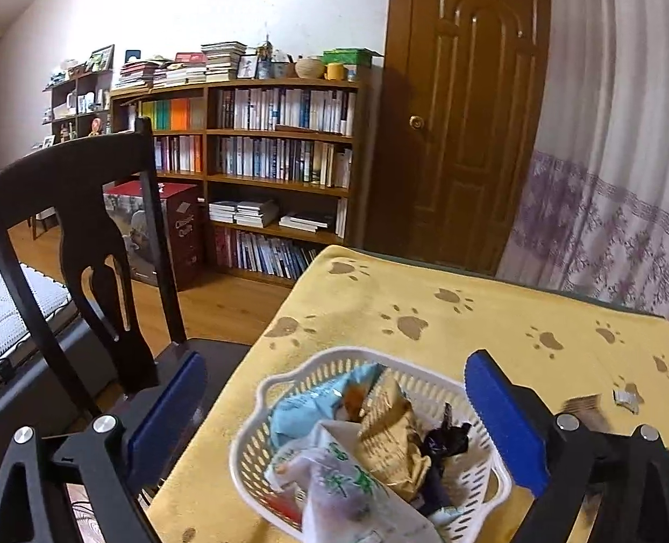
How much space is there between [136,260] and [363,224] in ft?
4.340

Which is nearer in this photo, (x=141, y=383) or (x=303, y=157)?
(x=141, y=383)

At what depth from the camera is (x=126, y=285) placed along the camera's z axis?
583 millimetres

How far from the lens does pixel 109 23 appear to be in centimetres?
154.1

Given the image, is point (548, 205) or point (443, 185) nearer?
point (548, 205)

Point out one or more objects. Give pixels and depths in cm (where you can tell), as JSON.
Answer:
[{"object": "chair", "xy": [84, 233], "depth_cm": 46.4}, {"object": "basket", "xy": [490, 486], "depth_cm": 17.2}, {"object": "cloth", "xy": [498, 330], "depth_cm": 42.5}, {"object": "small wrapper", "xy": [627, 397]}]

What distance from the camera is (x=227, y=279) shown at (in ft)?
6.113

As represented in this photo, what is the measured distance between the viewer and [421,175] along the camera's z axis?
1.635 meters

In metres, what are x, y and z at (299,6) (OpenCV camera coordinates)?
(-0.186, -1.404, 1.333)

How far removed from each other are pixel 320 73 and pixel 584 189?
4.119ft

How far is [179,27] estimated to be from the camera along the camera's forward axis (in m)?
1.486

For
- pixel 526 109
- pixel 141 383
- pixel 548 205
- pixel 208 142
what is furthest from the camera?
pixel 208 142

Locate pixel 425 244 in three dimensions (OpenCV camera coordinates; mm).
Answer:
(506, -148, 1791)

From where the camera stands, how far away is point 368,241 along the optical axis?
74.02 inches

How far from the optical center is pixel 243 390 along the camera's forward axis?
0.964ft

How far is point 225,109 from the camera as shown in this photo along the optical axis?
1540 millimetres

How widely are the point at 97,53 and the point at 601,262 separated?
3.370 m

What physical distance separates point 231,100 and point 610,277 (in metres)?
1.860
